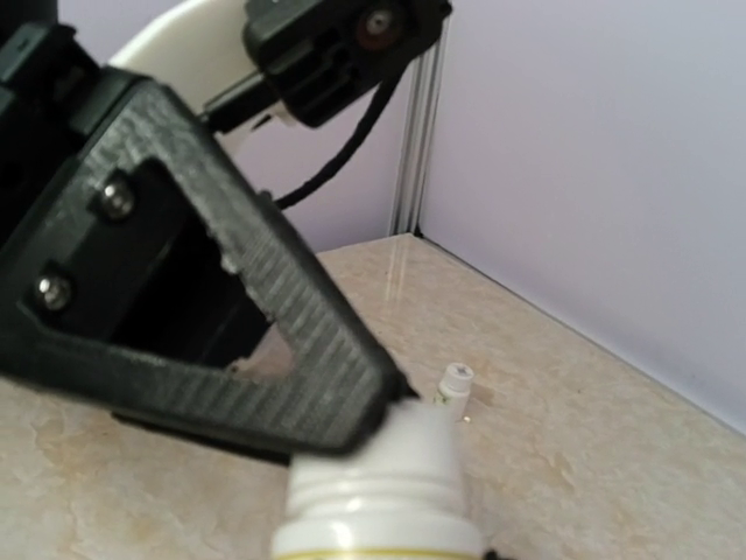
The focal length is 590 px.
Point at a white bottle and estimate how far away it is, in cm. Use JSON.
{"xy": [377, 495], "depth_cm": 7.9}
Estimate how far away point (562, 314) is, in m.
0.766
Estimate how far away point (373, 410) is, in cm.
8.3
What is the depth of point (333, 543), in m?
0.076
